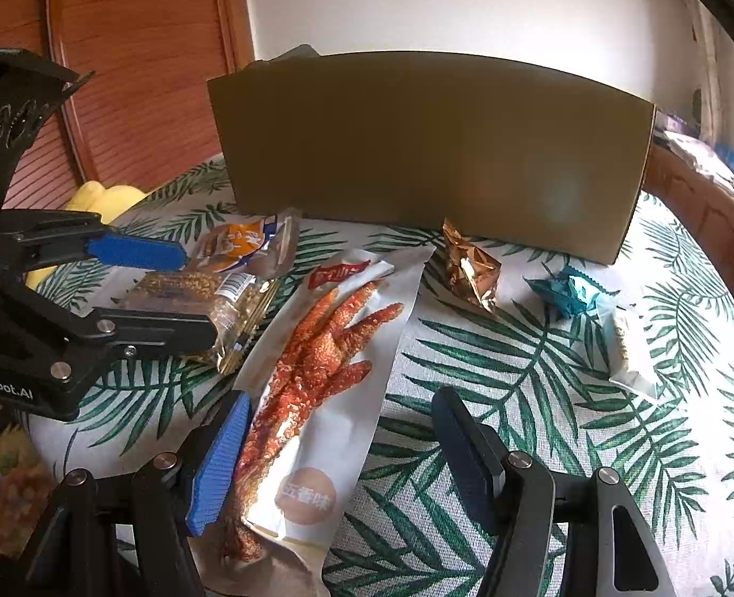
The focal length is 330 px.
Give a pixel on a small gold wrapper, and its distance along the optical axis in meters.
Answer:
[472, 272], 0.154 meters

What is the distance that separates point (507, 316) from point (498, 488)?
0.352ft

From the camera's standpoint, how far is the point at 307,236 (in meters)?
0.225

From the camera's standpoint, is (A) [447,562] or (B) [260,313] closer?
(A) [447,562]

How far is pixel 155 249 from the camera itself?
15.7 cm

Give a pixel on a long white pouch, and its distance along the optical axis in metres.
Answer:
(328,385), 0.113 metres

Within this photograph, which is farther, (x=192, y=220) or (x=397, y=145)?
(x=192, y=220)

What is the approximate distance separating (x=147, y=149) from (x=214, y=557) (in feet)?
3.379

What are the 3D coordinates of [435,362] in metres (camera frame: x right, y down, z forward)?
(0.030, 0.028, 0.139)

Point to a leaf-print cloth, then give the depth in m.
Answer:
(536, 385), 0.126 m

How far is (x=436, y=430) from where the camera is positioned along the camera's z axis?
10.6cm

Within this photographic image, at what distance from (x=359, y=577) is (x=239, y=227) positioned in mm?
207

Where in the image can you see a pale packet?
(632, 352)

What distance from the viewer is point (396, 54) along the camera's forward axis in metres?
0.145

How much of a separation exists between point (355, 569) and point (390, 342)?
0.082 meters

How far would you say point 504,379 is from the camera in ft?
0.428

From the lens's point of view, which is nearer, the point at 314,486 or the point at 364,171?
the point at 314,486

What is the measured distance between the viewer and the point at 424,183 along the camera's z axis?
0.200m

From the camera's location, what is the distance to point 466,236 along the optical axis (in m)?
0.218

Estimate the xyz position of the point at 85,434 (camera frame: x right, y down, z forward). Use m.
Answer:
(-0.134, 0.065, 0.103)

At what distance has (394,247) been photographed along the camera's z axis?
20.9 centimetres

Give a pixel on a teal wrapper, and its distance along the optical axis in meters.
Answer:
(568, 293), 0.140 meters
